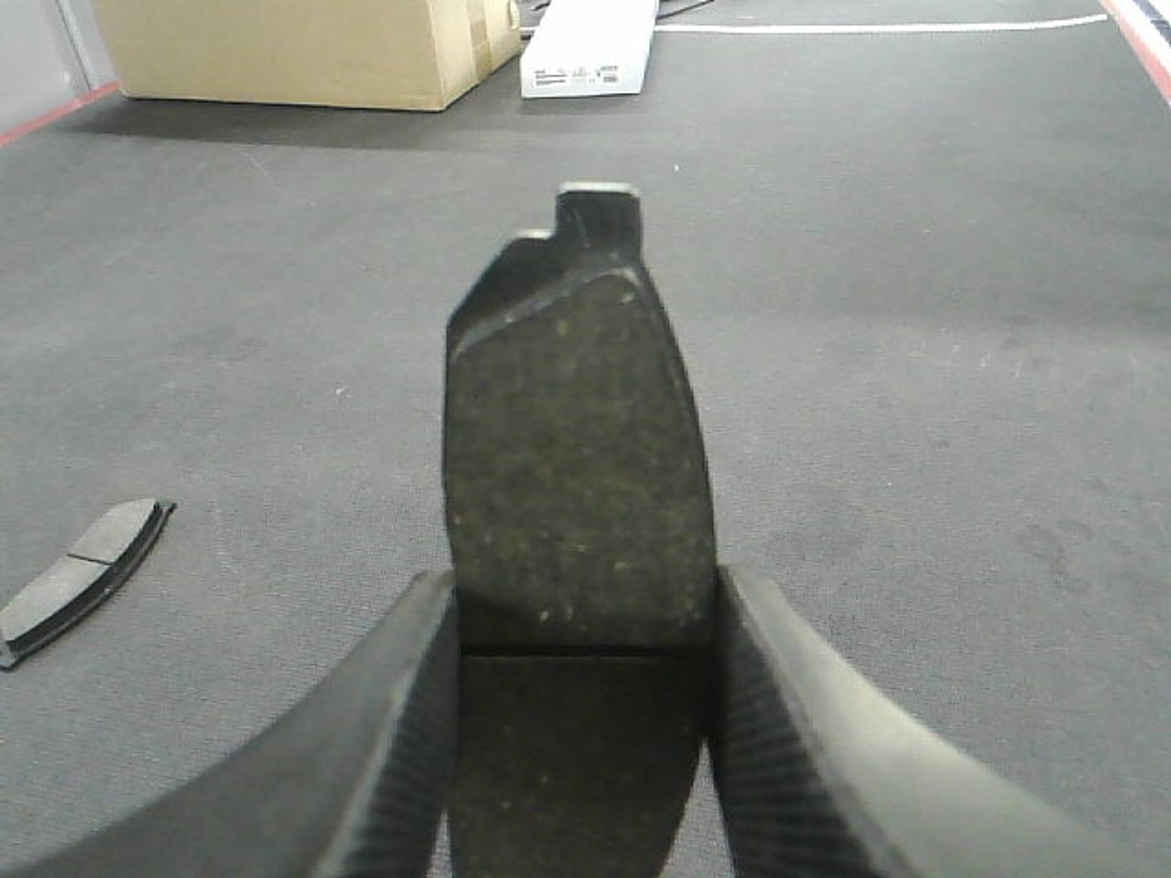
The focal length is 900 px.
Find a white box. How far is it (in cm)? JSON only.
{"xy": [588, 50], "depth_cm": 105.2}
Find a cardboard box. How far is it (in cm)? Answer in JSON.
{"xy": [335, 53], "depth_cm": 105.1}
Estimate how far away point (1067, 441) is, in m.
0.51
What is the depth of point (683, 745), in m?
0.12
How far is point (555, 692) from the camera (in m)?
0.12
